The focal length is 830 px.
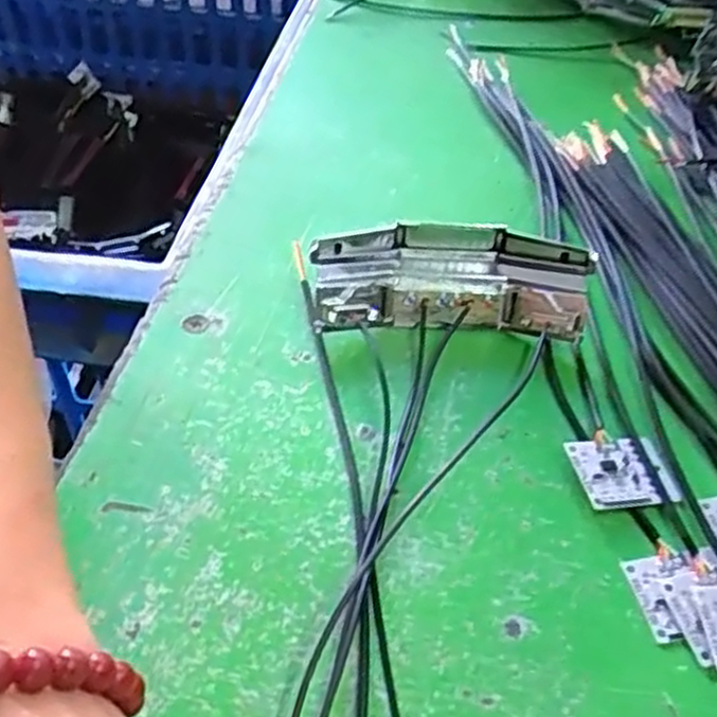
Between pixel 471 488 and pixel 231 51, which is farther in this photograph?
pixel 231 51

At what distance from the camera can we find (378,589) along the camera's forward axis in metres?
0.23

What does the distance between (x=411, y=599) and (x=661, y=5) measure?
354 mm

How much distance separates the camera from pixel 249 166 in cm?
37.6

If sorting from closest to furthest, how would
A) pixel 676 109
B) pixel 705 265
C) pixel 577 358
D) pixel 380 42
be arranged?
pixel 577 358
pixel 705 265
pixel 676 109
pixel 380 42

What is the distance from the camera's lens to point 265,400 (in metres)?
0.28

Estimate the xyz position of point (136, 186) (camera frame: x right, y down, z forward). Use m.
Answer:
(-0.283, -0.219, 1.058)

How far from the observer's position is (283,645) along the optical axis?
0.732 feet

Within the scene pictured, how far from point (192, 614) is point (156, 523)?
31mm

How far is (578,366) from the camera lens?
0.972ft

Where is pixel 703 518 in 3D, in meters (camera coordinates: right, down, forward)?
(0.107, 0.049, 0.255)

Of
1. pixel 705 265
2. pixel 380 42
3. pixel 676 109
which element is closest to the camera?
pixel 705 265

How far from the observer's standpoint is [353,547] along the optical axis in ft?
0.80

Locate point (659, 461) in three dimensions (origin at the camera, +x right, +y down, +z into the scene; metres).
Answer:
(0.098, 0.033, 0.269)

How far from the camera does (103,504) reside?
9.83 inches

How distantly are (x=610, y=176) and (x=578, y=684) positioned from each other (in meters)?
0.24

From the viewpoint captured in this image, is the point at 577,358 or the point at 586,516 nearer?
the point at 586,516

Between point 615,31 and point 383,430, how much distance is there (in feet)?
1.05

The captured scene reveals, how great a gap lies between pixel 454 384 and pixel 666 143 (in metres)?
0.20

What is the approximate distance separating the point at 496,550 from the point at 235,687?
0.08 metres

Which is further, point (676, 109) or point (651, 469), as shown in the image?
point (676, 109)

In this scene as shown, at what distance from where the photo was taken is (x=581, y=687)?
0.717 ft

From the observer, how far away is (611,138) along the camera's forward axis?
39.1 centimetres
